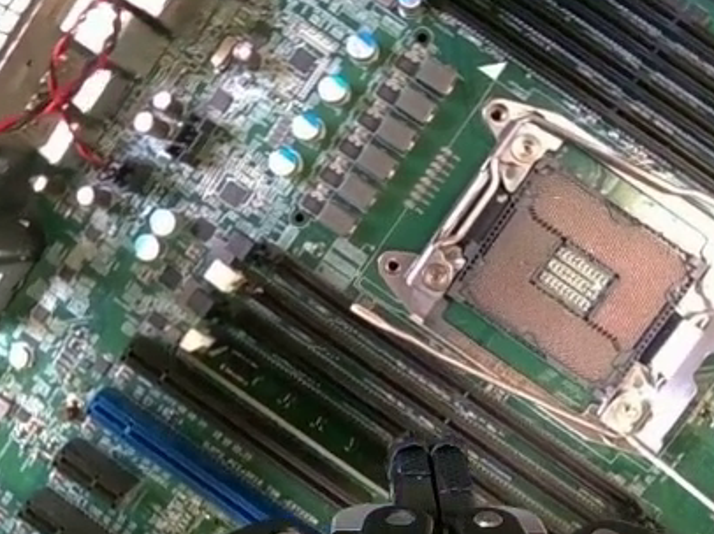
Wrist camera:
What's the depth of the motherboard @ (255, 192) in this frame? -> 215 millimetres
What's the depth of the bare CPU socket @ (574, 269) in this frame? -> 209 millimetres
What would you say the width of the bare CPU socket @ (574, 269) is? -> 57 millimetres
